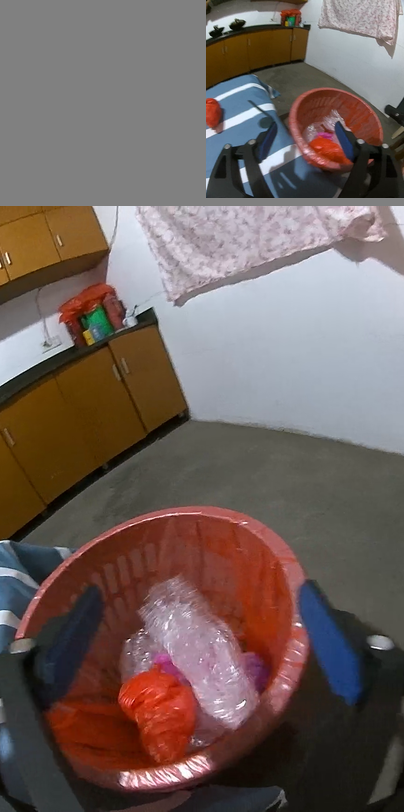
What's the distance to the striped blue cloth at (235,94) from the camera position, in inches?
~9.4 in.
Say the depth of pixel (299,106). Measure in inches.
~9.6 in.
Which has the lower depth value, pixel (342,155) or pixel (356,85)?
Pixel (342,155).
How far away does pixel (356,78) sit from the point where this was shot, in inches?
~46.1 in.
